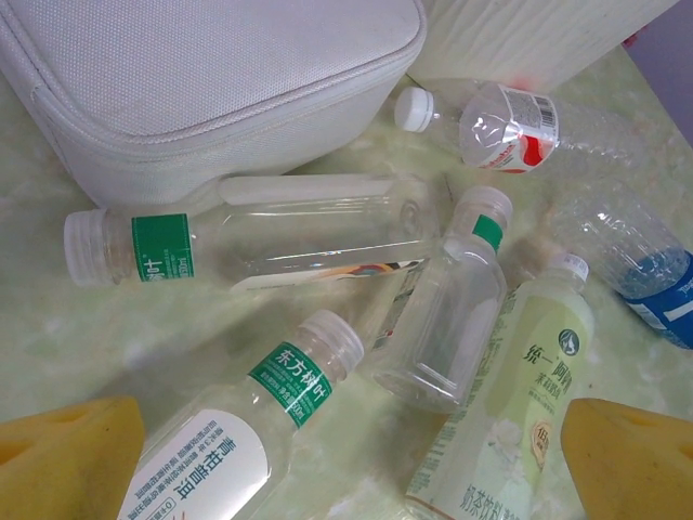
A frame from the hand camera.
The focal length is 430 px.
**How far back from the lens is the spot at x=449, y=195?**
Depth: 0.357m.

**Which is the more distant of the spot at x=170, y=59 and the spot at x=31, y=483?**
The spot at x=170, y=59 is more distant.

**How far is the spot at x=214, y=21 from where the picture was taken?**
The depth is 0.215m.

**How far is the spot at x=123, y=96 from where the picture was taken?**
0.188m or so.

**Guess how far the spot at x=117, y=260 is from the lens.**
Looks like 0.213m.

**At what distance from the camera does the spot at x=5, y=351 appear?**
Approximately 0.221m.

